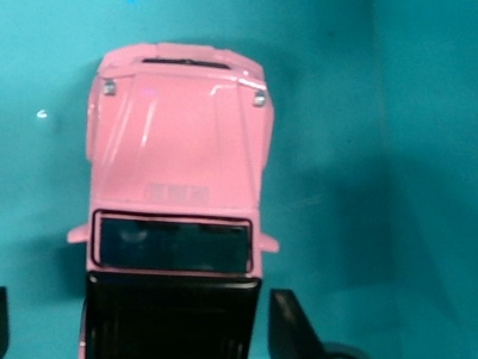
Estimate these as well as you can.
Q: How far is the pink jeep toy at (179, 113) from the end effector fingertips?
A: 7.4cm away.
